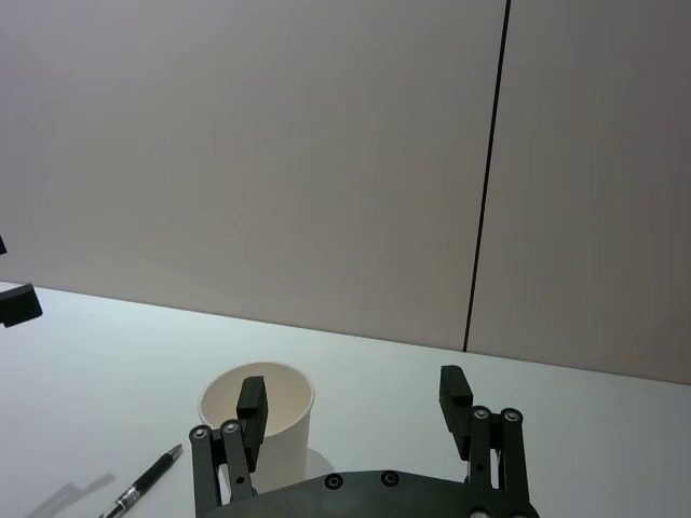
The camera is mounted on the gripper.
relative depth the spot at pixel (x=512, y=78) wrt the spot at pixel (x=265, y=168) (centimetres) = -11.5
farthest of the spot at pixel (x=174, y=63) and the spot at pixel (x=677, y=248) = spot at pixel (x=174, y=63)
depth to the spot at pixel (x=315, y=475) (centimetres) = 40.1
